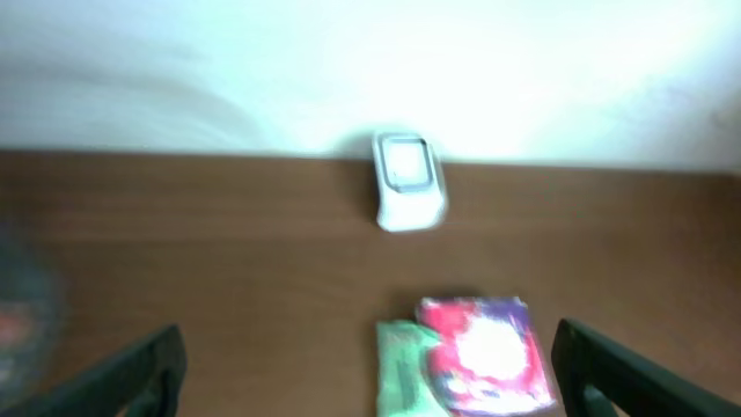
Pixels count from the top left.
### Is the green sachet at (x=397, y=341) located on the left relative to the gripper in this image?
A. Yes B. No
B

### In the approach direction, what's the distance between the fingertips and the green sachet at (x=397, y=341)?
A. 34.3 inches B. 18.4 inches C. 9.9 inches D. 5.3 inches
C

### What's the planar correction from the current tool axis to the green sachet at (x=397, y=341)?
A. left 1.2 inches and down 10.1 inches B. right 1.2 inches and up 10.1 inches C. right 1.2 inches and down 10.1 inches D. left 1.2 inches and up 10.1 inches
C

